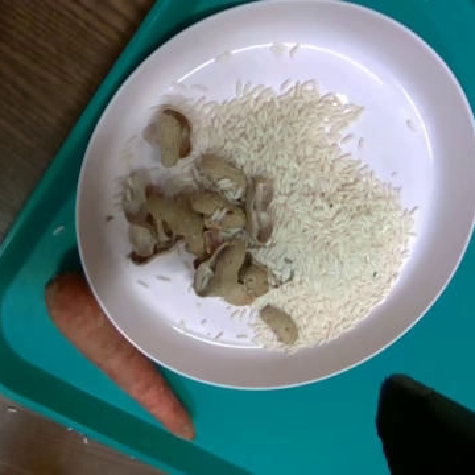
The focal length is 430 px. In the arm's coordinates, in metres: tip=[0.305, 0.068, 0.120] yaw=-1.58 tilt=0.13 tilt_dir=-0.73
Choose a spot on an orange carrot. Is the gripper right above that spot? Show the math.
Orange carrot: at (78, 316)
Spot straight below the gripper: (161, 230)
Gap right in the image ≈ -0.039 m
Gap up in the image ≈ -0.038 m
Image right, in the arm's axes = (cos(yaw), sin(yaw)) = (cos(-1.58), sin(-1.58)) = (-0.009, -1.000)
Image up, in the arm's axes = (-sin(yaw), cos(yaw)) = (1.000, -0.009)
Move = gap right × image right + gap up × image up = -0.039 × (-0.009, -1.000) + (-0.038) × (1.000, -0.009) = (-0.038, 0.039) m
New position = tip + move = (0.305, 0.068) + (-0.038, 0.039) = (0.267, 0.107) m
Length of the move = √((-0.038)² + 0.039²) = 0.054 m
Lined up (within 0.02 m)? 0.054 ≥ 0.02, so no
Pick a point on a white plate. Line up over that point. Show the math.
White plate: at (371, 61)
Spot straight below the gripper: (161, 230)
Gap right in the image ≈ 0.091 m
Gap up in the image ≈ 0.074 m
Image right, in the arm's axes = (cos(yaw), sin(yaw)) = (cos(-1.58), sin(-1.58)) = (-0.009, -1.000)
Image up, in the arm's axes = (-sin(yaw), cos(yaw)) = (1.000, -0.009)
Move = gap right × image right + gap up × image up = 0.091 × (-0.009, -1.000) + 0.074 × (1.000, -0.009) = (0.073, -0.092) m
New position = tip + move = (0.305, 0.068) + (0.073, -0.092) = (0.378, -0.024) m
Length of the move = √(0.073² + (-0.092)²) = 0.117 m
Lined up before the move (within 0.02 m)? 0.117 ≥ 0.02, so no
